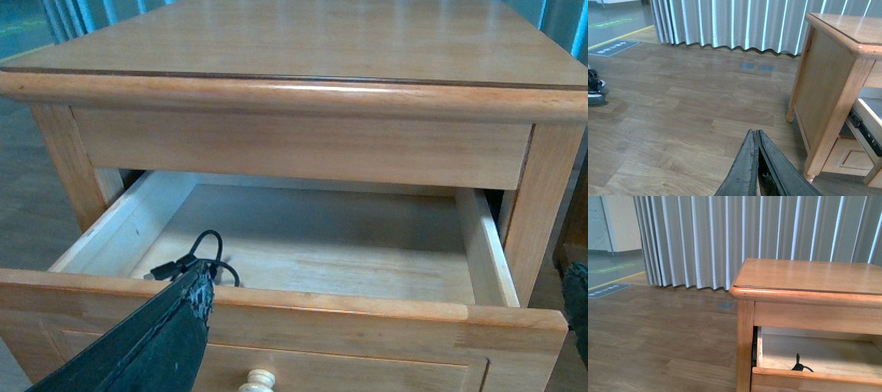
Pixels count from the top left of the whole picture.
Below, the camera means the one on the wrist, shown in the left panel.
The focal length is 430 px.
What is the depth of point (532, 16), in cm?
143.6
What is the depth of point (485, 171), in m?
0.342
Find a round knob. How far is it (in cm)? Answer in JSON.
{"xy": [256, 390], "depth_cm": 27.0}
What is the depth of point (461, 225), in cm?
46.9
